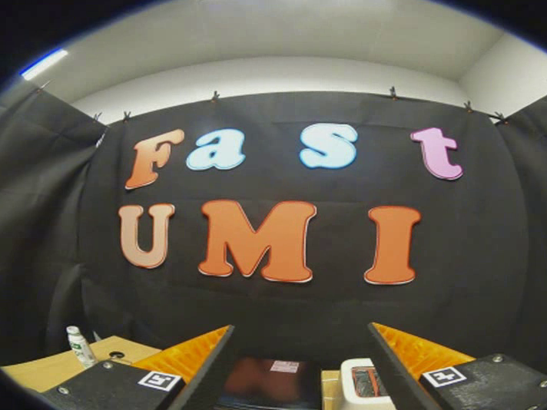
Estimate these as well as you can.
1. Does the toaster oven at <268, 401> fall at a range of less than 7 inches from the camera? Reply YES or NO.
NO
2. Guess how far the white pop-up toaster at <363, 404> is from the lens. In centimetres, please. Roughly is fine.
29 centimetres
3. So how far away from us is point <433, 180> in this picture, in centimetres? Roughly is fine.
72 centimetres
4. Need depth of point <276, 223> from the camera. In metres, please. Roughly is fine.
0.76 metres
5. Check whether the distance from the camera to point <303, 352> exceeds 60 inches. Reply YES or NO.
NO
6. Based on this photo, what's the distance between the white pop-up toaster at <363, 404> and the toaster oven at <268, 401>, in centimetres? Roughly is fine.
18 centimetres
